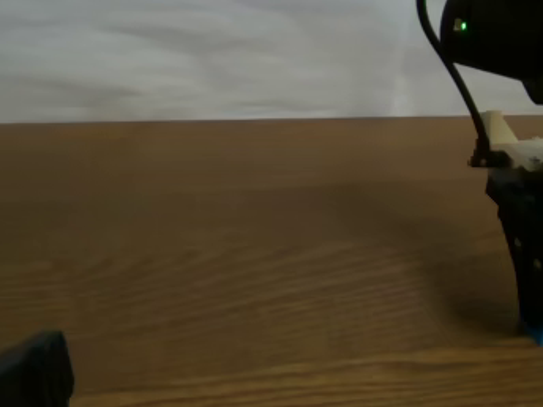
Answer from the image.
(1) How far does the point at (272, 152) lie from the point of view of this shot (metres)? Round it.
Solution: 0.57 m
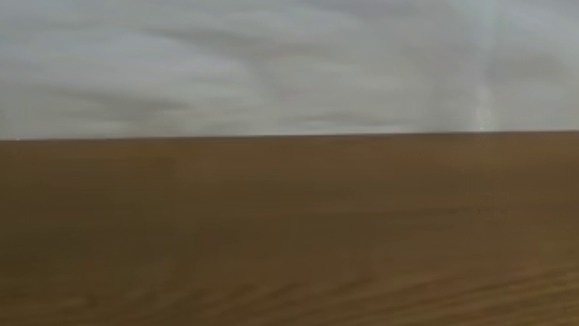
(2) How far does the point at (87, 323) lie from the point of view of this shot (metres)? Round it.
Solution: 0.38 m
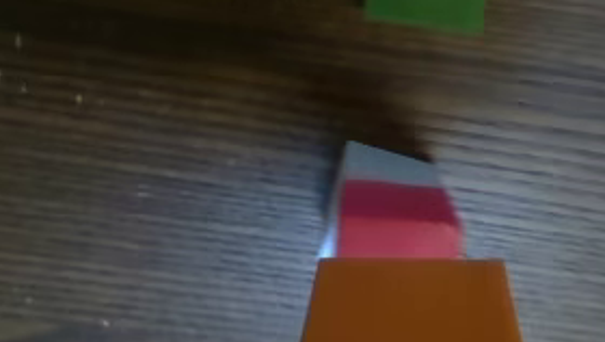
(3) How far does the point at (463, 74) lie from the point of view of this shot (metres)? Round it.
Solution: 0.18 m
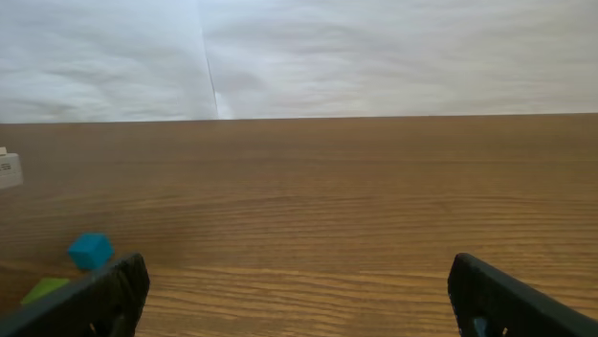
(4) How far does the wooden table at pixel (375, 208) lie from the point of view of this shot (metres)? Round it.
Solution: 0.39 m
